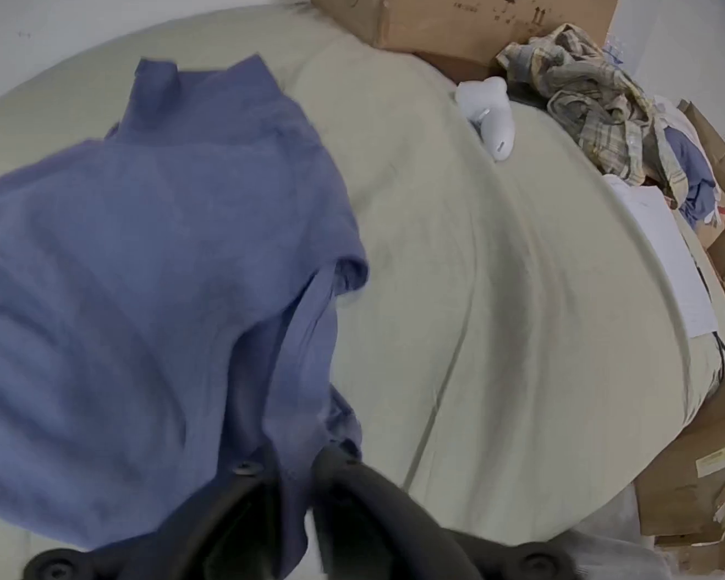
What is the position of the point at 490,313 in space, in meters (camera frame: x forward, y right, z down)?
(0.190, 0.082, 0.014)

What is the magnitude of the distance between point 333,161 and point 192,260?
122mm

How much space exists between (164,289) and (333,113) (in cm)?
21.1

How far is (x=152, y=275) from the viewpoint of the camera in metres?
0.151

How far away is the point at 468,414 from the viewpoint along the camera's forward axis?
16.1 centimetres

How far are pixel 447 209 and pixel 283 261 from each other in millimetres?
121

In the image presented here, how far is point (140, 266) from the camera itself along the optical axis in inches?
5.91

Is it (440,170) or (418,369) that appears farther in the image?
(440,170)

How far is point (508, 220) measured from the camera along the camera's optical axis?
221 millimetres

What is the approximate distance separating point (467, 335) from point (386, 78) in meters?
0.311

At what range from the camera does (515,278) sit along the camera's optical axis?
0.655 feet

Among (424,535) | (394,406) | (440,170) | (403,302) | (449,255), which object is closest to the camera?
(424,535)

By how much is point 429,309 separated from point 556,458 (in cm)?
13.0

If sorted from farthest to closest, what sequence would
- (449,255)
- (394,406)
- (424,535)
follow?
(449,255) → (394,406) → (424,535)

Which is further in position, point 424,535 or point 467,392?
point 467,392

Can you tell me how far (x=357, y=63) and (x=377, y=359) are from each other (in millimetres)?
377

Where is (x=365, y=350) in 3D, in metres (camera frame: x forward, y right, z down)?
(0.160, 0.002, 0.031)

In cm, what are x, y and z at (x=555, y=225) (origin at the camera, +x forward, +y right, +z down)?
(23.1, 16.3, -5.4)

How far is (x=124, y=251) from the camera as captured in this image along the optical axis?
0.150 m

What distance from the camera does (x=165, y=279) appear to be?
0.152 metres

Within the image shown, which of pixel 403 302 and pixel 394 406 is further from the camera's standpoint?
pixel 403 302

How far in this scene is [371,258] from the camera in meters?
0.184

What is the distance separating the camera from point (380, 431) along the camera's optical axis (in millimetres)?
143
